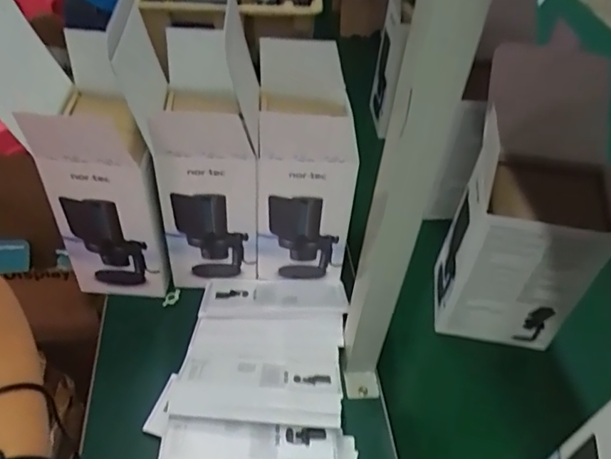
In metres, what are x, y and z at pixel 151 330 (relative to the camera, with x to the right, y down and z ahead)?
(-0.208, 0.136, 0.723)

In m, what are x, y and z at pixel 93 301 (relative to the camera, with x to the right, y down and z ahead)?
(-0.411, 0.140, 1.041)

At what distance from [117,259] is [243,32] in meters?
0.320

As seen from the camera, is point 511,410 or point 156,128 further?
point 511,410

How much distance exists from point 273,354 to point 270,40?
379mm

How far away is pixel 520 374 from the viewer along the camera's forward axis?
814mm

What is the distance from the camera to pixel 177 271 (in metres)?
0.722

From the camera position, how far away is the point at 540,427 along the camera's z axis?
2.587 ft

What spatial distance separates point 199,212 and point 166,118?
0.140 meters

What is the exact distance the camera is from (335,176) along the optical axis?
0.609m

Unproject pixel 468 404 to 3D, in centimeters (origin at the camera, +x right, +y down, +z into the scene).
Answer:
(26.5, 28.5, 87.6)

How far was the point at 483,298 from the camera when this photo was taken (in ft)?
2.185

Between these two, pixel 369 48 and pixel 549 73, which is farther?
pixel 369 48

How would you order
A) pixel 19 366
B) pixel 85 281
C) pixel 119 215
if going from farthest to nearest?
pixel 85 281, pixel 119 215, pixel 19 366

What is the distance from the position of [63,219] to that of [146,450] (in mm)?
306

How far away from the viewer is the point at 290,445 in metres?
0.561

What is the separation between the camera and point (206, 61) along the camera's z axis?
67.9 cm

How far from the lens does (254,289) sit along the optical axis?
72.4 cm

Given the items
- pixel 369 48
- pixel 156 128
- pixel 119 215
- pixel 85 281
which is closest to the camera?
pixel 156 128

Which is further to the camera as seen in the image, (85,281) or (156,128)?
(85,281)

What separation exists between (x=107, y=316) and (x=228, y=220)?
0.232 meters

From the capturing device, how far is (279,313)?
684 mm

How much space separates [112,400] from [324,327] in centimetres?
29.5
